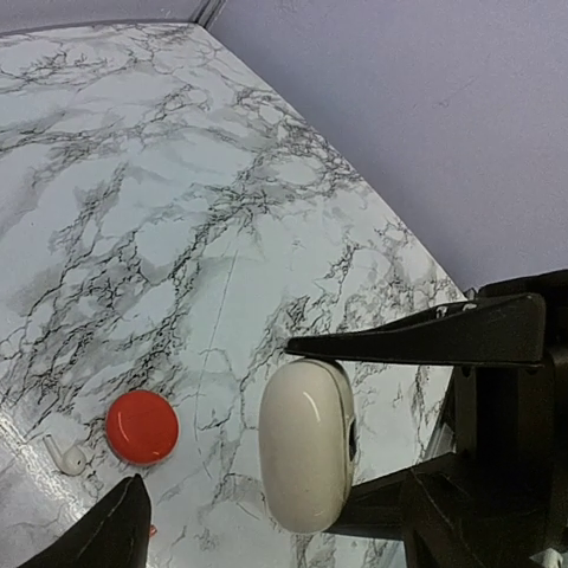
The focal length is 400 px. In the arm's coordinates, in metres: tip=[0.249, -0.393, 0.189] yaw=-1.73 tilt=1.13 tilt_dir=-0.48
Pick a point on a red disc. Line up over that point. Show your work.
Red disc: pixel (141, 420)
Where the gripper would land: (122, 512)
Offset right in the image ≈ 0.002 m
Offset up in the image ≈ 0.060 m
Image right, in the arm's axes = (cos(yaw), sin(yaw)) = (cos(-1.73), sin(-1.73)) = (-0.159, -0.987)
Image up, in the arm's axes = (-sin(yaw), cos(yaw)) = (0.987, -0.159)
Move = offset right × image right + offset up × image up = 0.002 × (-0.159, -0.987) + 0.060 × (0.987, -0.159) = (0.059, -0.012) m
Goal = tip + move = (0.249, -0.393) + (0.059, -0.012) = (0.308, -0.405) m
Distance to move = √(0.059² + (-0.012)²) = 0.060 m
Lined up before moving (within 0.02 m)? 0.060 ≥ 0.02, so no
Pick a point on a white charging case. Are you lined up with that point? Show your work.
White charging case: pixel (307, 420)
Where the gripper would land: (122, 512)
Offset right in the image ≈ 0.006 m
Offset up in the image ≈ 0.020 m
Image right, in the arm's axes = (cos(yaw), sin(yaw)) = (cos(-1.73), sin(-1.73)) = (-0.159, -0.987)
Image up, in the arm's axes = (-sin(yaw), cos(yaw)) = (0.987, -0.159)
Move = offset right × image right + offset up × image up = 0.006 × (-0.159, -0.987) + 0.020 × (0.987, -0.159) = (0.019, -0.009) m
Goal = tip + move = (0.249, -0.393) + (0.019, -0.009) = (0.268, -0.402) m
Distance to move = √(0.019² + (-0.009)²) = 0.021 m
Lined up (within 0.02 m)? 0.021 ≥ 0.02, so no
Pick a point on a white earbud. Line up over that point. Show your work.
White earbud: pixel (70, 462)
Where the gripper would land: (122, 512)
Offset right in the image ≈ -0.037 m
Offset up in the image ≈ 0.025 m
Image right, in the arm's axes = (cos(yaw), sin(yaw)) = (cos(-1.73), sin(-1.73)) = (-0.159, -0.987)
Image up, in the arm's axes = (-sin(yaw), cos(yaw)) = (0.987, -0.159)
Move = offset right × image right + offset up × image up = -0.037 × (-0.159, -0.987) + 0.025 × (0.987, -0.159) = (0.031, 0.033) m
Goal = tip + move = (0.249, -0.393) + (0.031, 0.033) = (0.280, -0.360) m
Distance to move = √(0.031² + 0.033²) = 0.045 m
Lined up before moving (within 0.02 m)? 0.045 ≥ 0.02, so no
